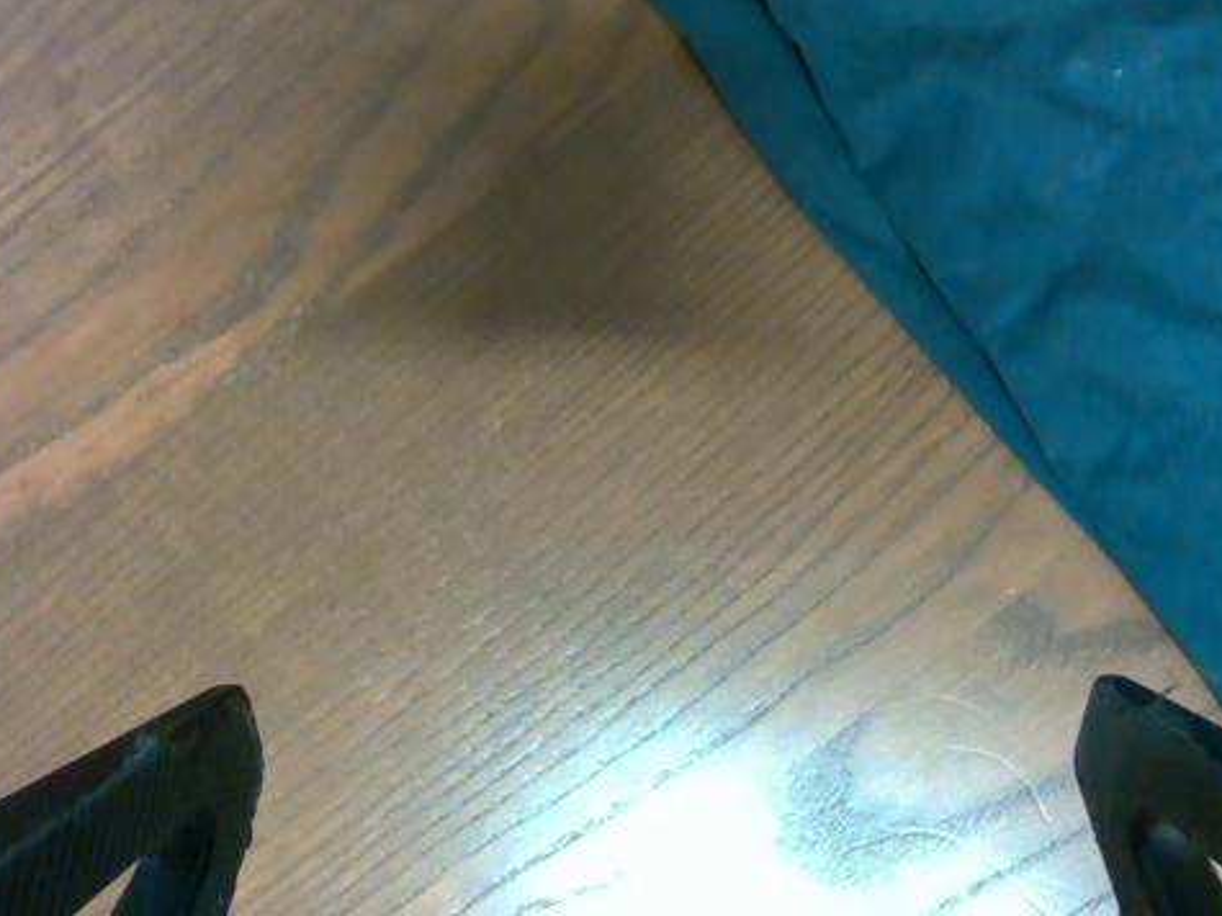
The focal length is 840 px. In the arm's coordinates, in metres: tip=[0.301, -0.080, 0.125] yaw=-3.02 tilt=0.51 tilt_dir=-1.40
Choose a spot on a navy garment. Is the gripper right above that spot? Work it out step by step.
Navy garment: at (1146, 183)
Where the gripper would land: (677, 614)
Gap right in the image ≈ 0.129 m
Gap up in the image ≈ 0.119 m
Image right, in the arm's axes = (cos(yaw), sin(yaw)) = (cos(-3.02), sin(-3.02)) = (-0.993, -0.121)
Image up, in the arm's axes = (-sin(yaw), cos(yaw)) = (0.121, -0.993)
Move = gap right × image right + gap up × image up = 0.129 × (-0.993, -0.121) + 0.119 × (0.121, -0.993) = (-0.114, -0.134) m
New position = tip + move = (0.301, -0.080) + (-0.114, -0.134) = (0.187, -0.214) m
Length of the move = √((-0.114)² + (-0.134)²) = 0.176 m
Lined up (within 0.02 m)? 0.176 ≥ 0.02, so no
